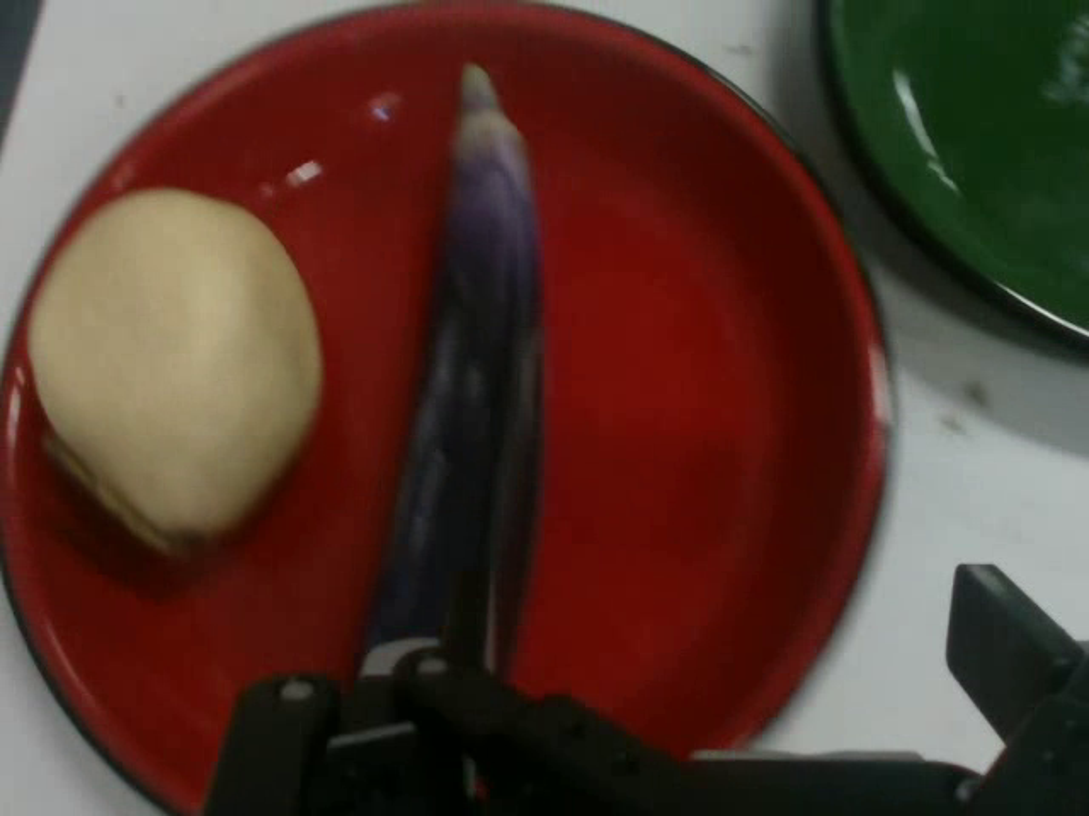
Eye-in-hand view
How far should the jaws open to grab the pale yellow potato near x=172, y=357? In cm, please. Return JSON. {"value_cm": 8.6}
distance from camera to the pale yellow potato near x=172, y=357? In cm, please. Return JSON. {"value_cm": 26.6}
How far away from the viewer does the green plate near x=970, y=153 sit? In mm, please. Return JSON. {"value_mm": 304}
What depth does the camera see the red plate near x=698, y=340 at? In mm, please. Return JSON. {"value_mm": 301}
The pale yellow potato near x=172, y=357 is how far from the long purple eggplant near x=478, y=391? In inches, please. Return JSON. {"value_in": 3.1}
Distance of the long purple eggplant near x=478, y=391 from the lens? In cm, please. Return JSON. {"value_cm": 27.8}
